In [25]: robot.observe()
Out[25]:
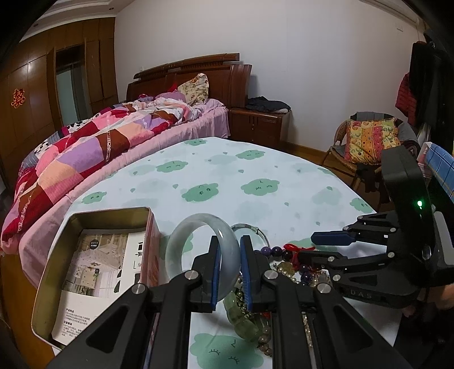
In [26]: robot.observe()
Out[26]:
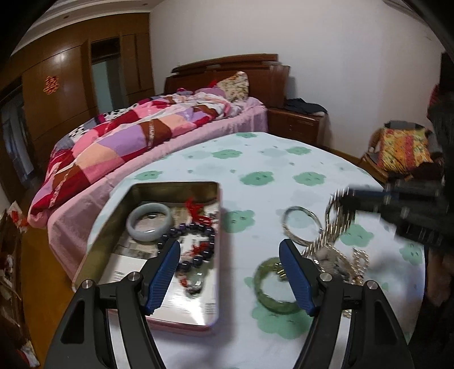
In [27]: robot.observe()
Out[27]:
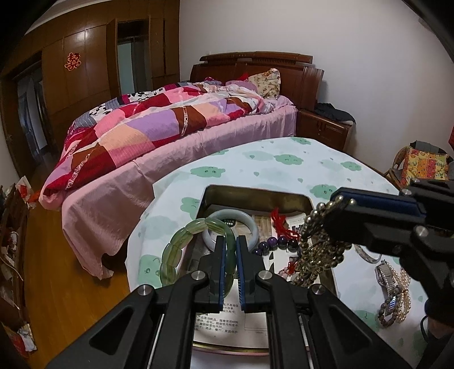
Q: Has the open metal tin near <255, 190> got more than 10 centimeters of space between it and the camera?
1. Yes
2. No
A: 1
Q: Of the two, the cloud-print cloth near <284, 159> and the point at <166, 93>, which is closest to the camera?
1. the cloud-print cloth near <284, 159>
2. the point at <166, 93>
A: 1
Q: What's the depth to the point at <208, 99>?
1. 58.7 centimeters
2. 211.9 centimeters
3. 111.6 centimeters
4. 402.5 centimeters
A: 3
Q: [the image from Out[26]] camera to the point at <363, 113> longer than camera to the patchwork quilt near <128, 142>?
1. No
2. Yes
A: 2
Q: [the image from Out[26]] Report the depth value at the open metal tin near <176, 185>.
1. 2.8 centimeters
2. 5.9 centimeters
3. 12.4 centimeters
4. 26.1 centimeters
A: 4
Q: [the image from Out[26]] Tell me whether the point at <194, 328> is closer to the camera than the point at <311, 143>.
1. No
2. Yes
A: 2
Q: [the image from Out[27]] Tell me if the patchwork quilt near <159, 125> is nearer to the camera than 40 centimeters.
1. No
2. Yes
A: 1
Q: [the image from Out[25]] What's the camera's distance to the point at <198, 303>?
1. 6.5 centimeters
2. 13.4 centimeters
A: 1
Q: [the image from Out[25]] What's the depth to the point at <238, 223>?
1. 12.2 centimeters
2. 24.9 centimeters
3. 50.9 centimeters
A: 2
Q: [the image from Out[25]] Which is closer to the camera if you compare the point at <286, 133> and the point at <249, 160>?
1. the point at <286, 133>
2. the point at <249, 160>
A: 2
